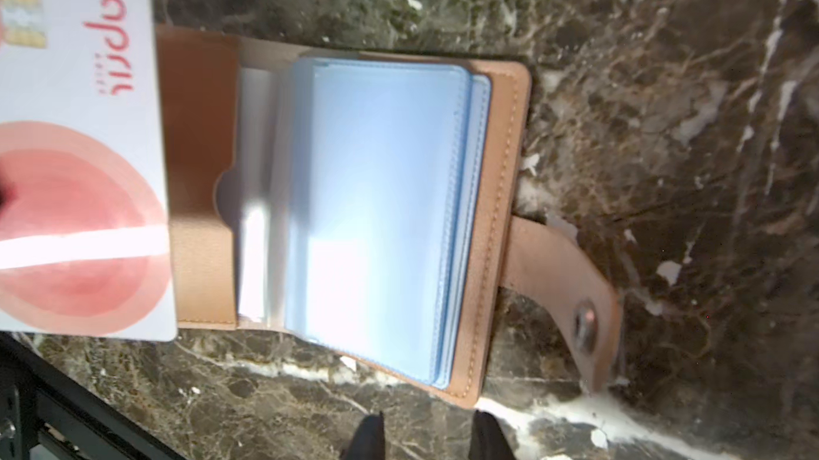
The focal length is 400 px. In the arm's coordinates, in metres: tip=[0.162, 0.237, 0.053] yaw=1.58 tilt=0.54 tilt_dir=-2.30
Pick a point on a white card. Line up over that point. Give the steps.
White card: pixel (46, 136)
Where the gripper would land: (473, 357)
Error right in the image ≈ -0.079 m
Error up in the image ≈ 0.065 m
Image right, in the arm's axes = (cos(yaw), sin(yaw)) = (cos(1.58), sin(1.58)) = (-0.009, 1.000)
Image up, in the arm's axes = (-sin(yaw), cos(yaw)) = (-1.000, -0.009)
Move = error right × image right + error up × image up = -0.079 × (-0.009, 1.000) + 0.065 × (-1.000, -0.009) = (-0.064, -0.080) m
Target = tip + move = (0.162, 0.237) + (-0.064, -0.080) = (0.098, 0.157) m
Length of the move = √((-0.064)² + (-0.080)²) = 0.102 m
Lined up before moving (within 0.02 m)? 0.102 ≥ 0.02, so no
